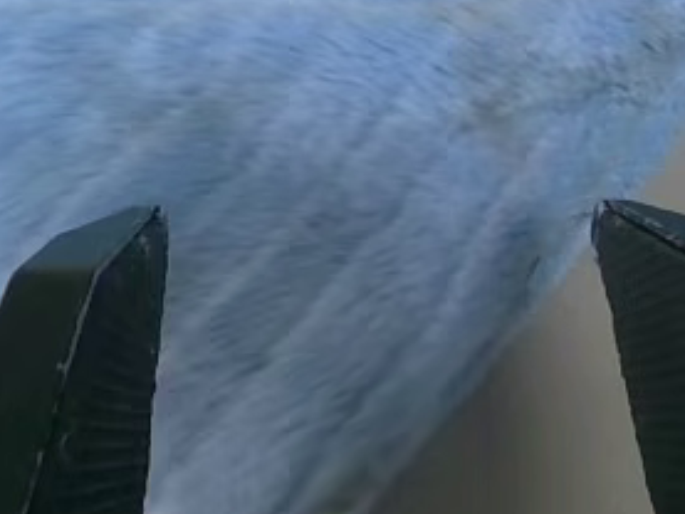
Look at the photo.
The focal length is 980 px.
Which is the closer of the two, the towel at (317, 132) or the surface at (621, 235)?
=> The nearer one is the surface at (621, 235).
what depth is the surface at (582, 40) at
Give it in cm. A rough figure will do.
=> Its depth is about 15 centimetres.
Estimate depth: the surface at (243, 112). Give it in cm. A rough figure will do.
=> It's 14 centimetres away.
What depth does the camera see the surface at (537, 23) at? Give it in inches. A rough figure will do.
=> Close to 6 inches.
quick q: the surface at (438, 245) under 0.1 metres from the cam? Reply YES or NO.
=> NO
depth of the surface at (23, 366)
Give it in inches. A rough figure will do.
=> I'd say 3 inches.
